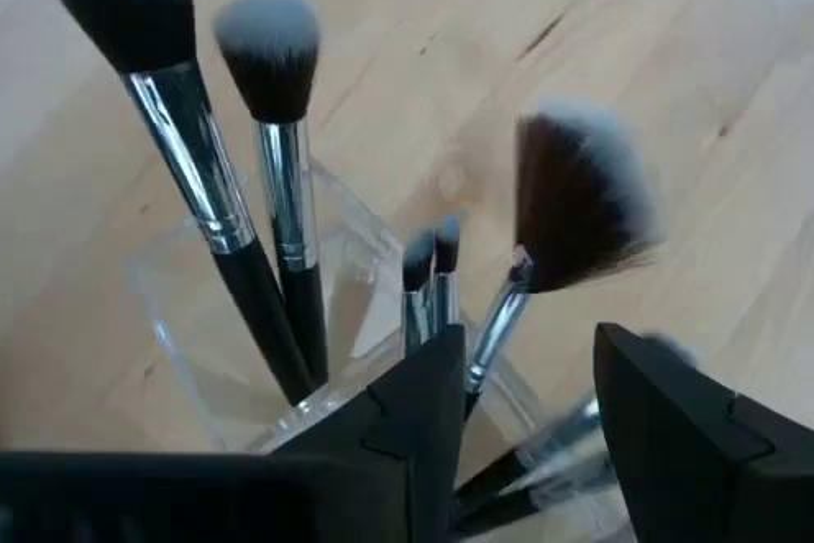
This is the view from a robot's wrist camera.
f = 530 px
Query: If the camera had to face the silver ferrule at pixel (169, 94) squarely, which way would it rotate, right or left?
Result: Left.
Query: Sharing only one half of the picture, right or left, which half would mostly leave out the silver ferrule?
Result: Right.
